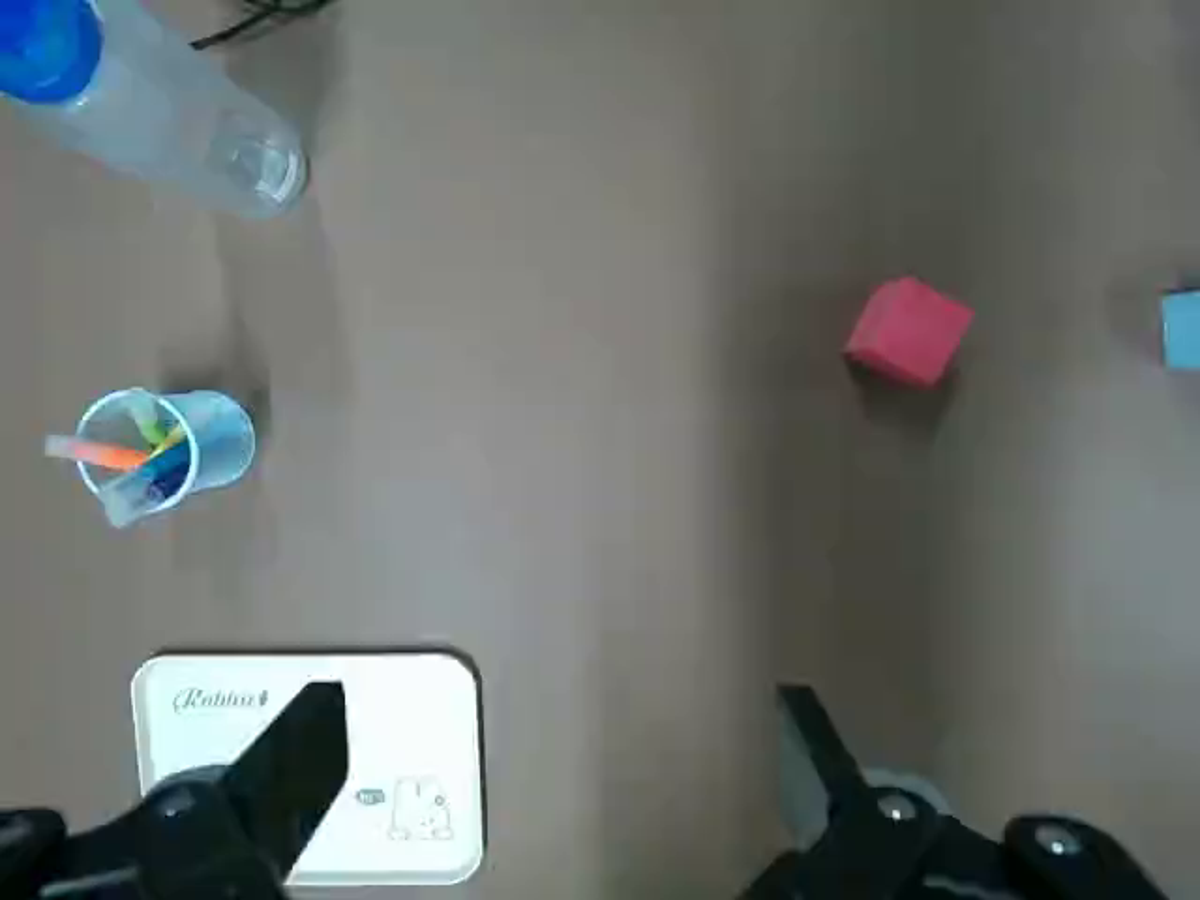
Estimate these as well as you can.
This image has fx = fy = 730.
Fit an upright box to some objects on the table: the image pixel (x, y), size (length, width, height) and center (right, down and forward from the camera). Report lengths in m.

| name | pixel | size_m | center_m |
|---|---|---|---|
| red cube | [910, 332] | [0.071, 0.069, 0.060] | [0.237, -0.091, 0.577] |
| light blue cup | [218, 434] | [0.099, 0.091, 0.087] | [-0.334, -0.004, 0.574] |

